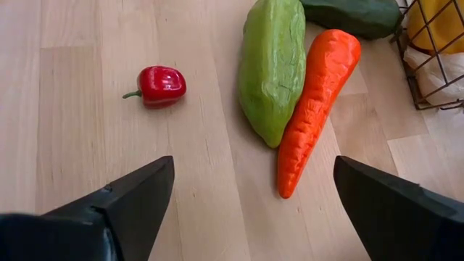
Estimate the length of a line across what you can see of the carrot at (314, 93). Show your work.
Physical span ≈ 12.3 cm
Opposite edges: (277, 168), (345, 32)
Apparent span = √((345 − 277)² + (168 − 32)²) = 152 px
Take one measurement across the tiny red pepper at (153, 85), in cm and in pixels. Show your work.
Physical span ≈ 3.4 cm
Opposite edges: (137, 79), (182, 96)
Apparent span = √((182 − 137)² + (96 − 79)²) = 48 px
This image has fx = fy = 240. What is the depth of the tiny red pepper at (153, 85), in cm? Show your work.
Distance from the camera = focal length × physical span / apparent span = 240 × 3.4 / 48 = 17.0 cm
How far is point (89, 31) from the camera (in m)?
0.202
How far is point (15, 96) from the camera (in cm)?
17.9
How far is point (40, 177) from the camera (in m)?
0.166
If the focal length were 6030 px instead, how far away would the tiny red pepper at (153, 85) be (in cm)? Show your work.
Distance from the camera = focal length × physical span / apparent span = 6030 × 3.4 / 48 = 427.1 cm
